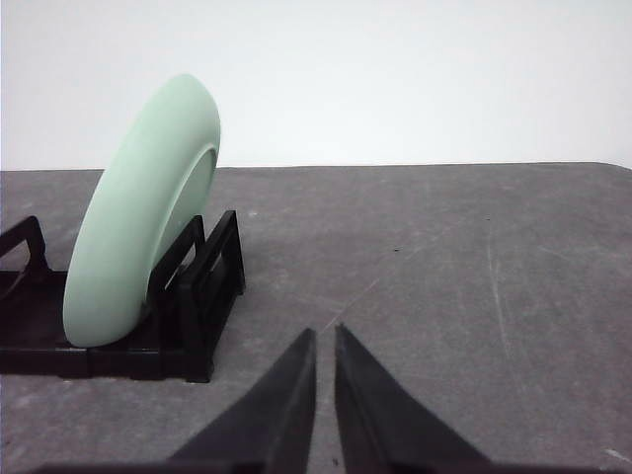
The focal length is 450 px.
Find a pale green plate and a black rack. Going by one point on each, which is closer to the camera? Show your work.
Pale green plate: pixel (154, 185), depth ≈ 24.4 cm
Black rack: pixel (192, 296), depth ≈ 28.1 cm
Depths: 24.4 < 28.1
Closer to the camera: pale green plate
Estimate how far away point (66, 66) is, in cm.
67.9
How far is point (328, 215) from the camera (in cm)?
55.6
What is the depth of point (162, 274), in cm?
28.4
